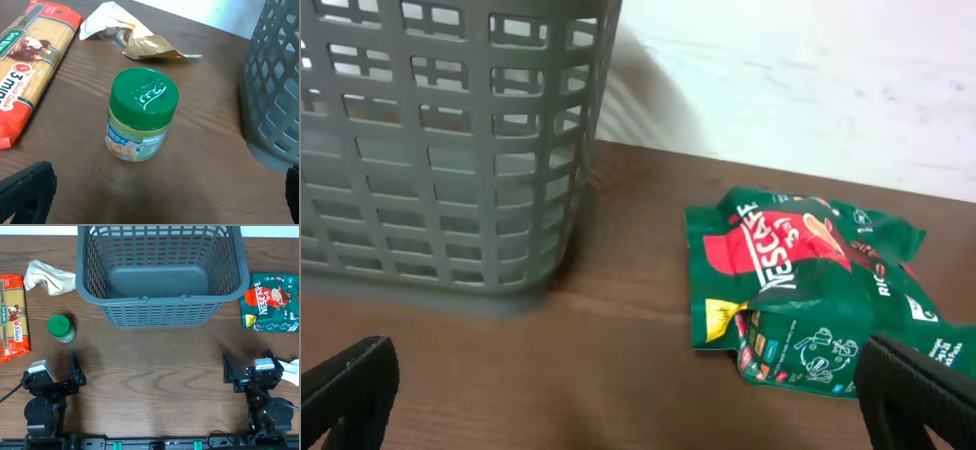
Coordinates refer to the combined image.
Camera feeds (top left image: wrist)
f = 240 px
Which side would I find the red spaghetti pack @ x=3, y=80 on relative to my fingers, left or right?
left
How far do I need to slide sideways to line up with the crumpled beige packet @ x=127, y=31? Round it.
left by 7 cm
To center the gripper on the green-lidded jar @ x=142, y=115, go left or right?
left
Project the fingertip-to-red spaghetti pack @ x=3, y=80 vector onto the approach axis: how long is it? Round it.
17 cm
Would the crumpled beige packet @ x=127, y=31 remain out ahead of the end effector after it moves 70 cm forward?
no
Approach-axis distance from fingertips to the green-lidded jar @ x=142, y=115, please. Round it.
11 cm
